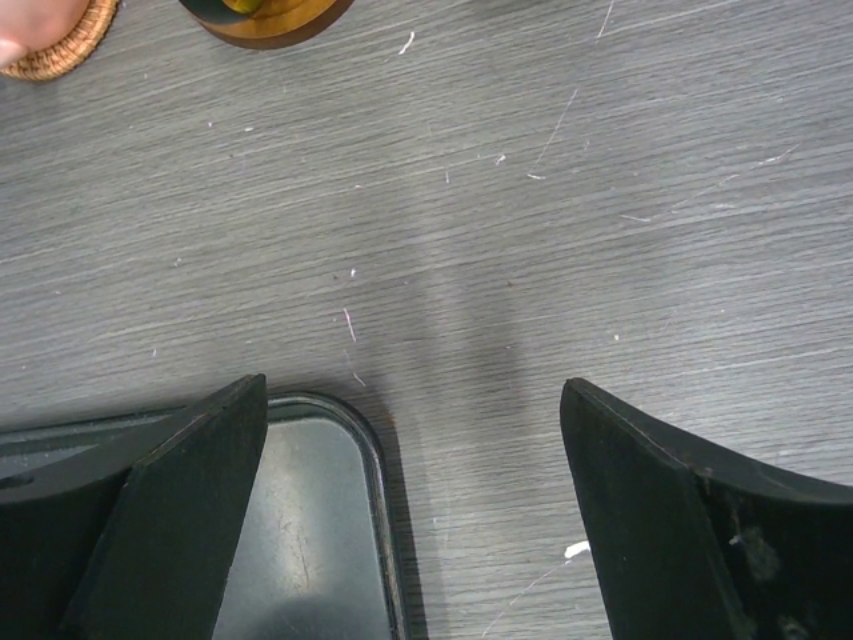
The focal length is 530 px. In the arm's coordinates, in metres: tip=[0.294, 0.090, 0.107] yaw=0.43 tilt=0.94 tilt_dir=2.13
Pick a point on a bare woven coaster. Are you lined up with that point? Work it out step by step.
Bare woven coaster: pixel (51, 63)
Spot straight below the gripper: (451, 375)
Error right in the image ≈ -0.208 m
Error up in the image ≈ 0.163 m
Image right, in the arm's axes = (cos(yaw), sin(yaw)) = (cos(0.43), sin(0.43)) = (0.909, 0.417)
Image up, in the arm's axes = (-sin(yaw), cos(yaw)) = (-0.417, 0.909)
Move = error right · image right + error up · image up = -0.208 · (0.909, 0.417) + 0.163 · (-0.417, 0.909) = (-0.257, 0.061) m
Goal = tip + move = (0.294, 0.090) + (-0.257, 0.061) = (0.037, 0.151) m
Length of the move = √((-0.257)² + 0.061²) = 0.264 m
Lined up (within 0.02 m)? 0.264 ≥ 0.02, so no
